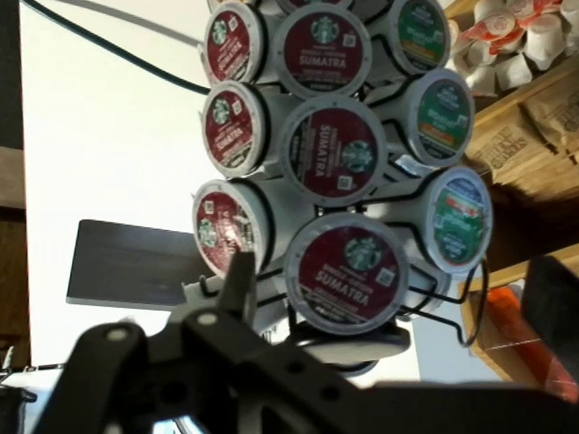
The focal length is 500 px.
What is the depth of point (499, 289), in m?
0.368
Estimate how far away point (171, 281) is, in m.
1.169
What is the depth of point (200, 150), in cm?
67.7
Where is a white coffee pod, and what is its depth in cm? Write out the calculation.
Pixel: (322, 46)
Endpoints: (271, 53), (371, 47)
Apparent span = √((371 − 271)² + (53 − 47)²) = 100 px
Physical span ≈ 5.0 cm
Distance from the camera = focal length × physical span ÷ apparent span = 500 × 5.0 ÷ 100 = 25.0 cm
